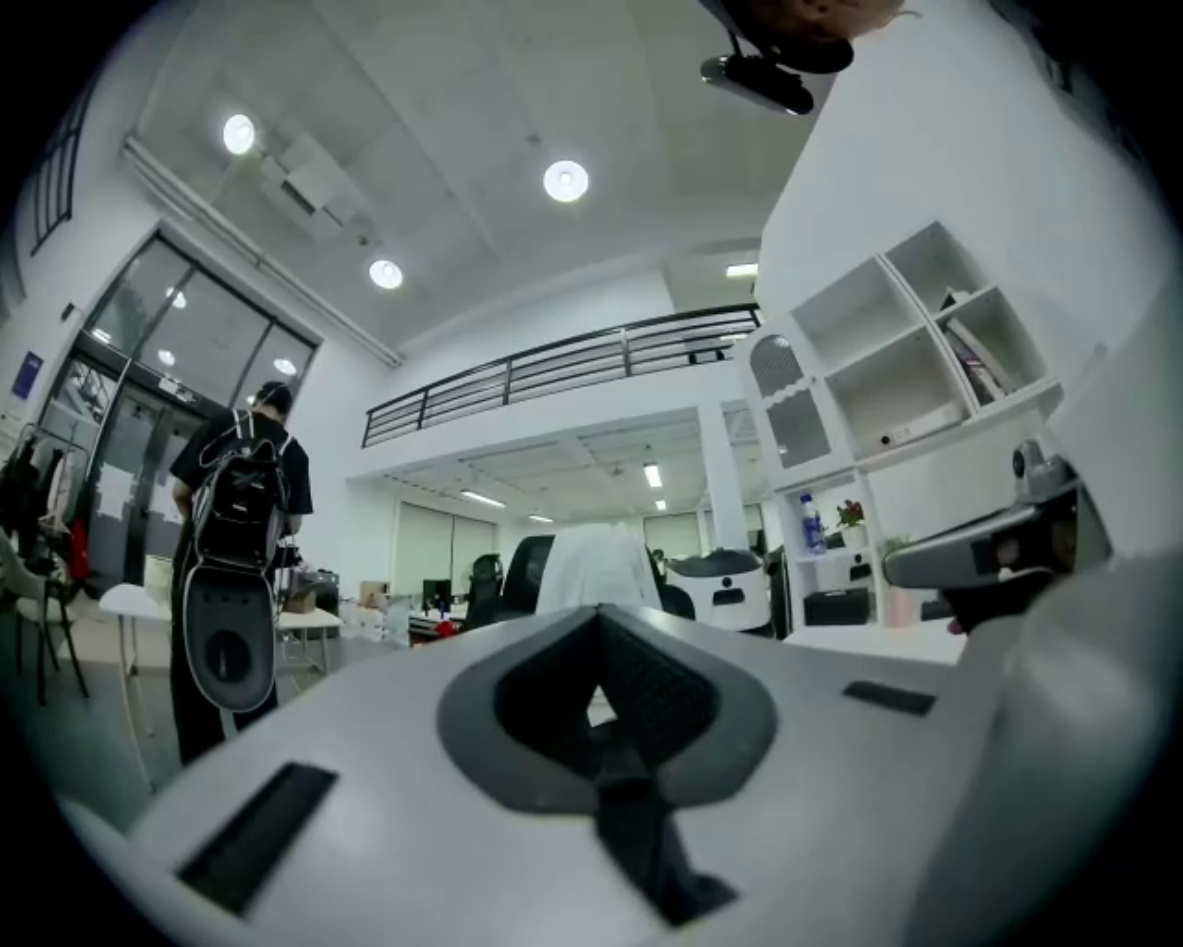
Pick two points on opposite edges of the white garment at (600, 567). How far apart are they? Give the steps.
Physical size: about 22.3 cm
Edge pixels: (546, 569), (650, 566)
Apparent size = sqrt((650 - 546)^2 + (569 - 566)^2) = 104 px
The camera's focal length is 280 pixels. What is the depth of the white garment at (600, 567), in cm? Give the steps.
Distance from the camera = focal length * physical size / apparent size = 280 * 22.3 / 104 = 60.0 cm
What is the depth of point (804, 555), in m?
0.80
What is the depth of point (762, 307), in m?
2.63
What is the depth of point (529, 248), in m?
3.48
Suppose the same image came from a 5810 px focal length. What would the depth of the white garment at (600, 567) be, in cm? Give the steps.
Distance from the camera = focal length * physical size / apparent size = 5810 * 22.3 / 104 = 1245.8 cm
